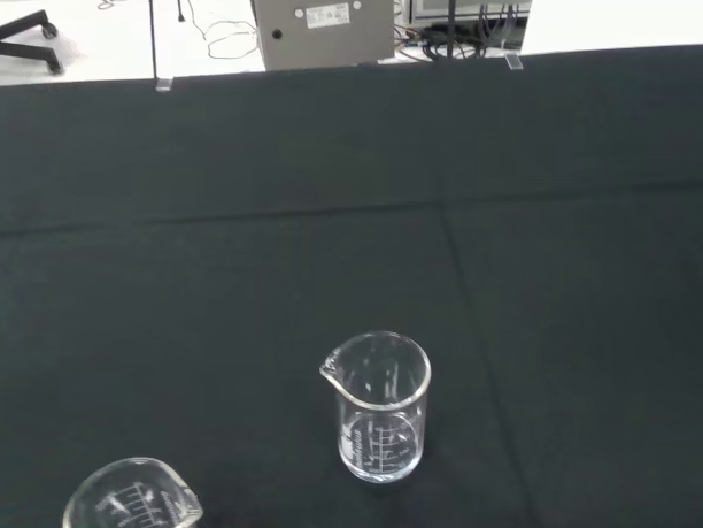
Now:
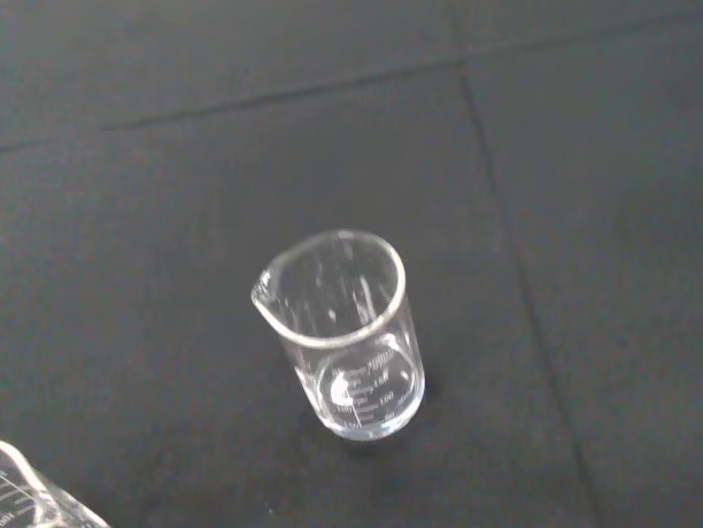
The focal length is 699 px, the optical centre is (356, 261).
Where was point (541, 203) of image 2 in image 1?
[503, 322]
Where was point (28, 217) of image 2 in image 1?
[93, 286]
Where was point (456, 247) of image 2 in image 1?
[442, 348]
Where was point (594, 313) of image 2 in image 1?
[539, 406]
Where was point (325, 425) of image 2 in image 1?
[349, 468]
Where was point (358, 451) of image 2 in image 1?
[375, 490]
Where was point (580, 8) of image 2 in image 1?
[530, 177]
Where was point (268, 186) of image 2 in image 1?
[296, 284]
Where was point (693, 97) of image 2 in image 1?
[608, 257]
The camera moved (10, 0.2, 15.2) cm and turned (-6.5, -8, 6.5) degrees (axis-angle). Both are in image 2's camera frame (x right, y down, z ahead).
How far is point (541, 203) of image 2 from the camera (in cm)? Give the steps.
Match in image 1: (503, 322)
Lens distortion: small
With the camera's turn undone = (503, 322) rotated by (6.5, 8, -6.5) degrees = (610, 220)
Shift in x = 610 - 541 = 69 px
Pixels from centre = 610 - 356 = 254 px
Depth = (focal length · move right - pixels from centre · move ahead) / shift = (699 · 10 - 254 · 15.2) / 69 = (6990 - 3860.8) / 69 = 3129.2 / 69 = 45.4 cm
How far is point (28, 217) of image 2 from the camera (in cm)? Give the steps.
Match in image 1: (93, 286)
Lens distortion: small
With the camera's turn undone = (93, 286) rotated by (6.5, 8, -6.5) degrees = (199, 230)
Shift in x = 199 - 28 = 171 px
Pixels from centre = 199 - 356 = -157 px
Depth = (focal length · move right - pixels from centre · move ahead) / shift = (699 · 10 - (-157) · 15.2) / 171 = (6990 - (-2386.4)) / 171 = 9376.4 / 171 = 54.8 cm
